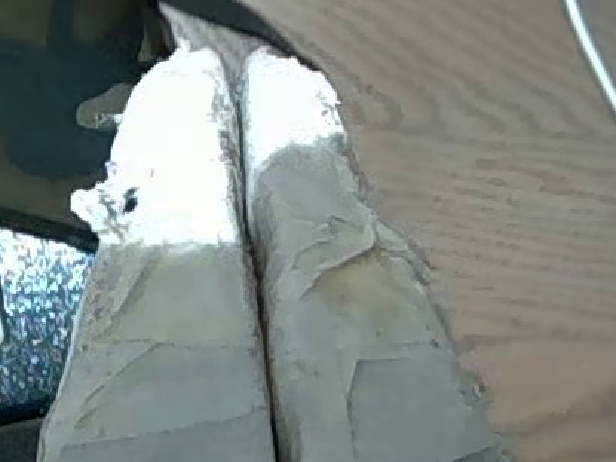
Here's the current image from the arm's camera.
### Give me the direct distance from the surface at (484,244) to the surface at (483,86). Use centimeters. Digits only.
10.2

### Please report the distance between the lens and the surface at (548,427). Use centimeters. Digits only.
64.7

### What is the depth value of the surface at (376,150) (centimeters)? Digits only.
63.1

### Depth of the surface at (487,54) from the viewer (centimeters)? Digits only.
64.3

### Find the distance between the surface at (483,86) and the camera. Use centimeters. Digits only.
64.2

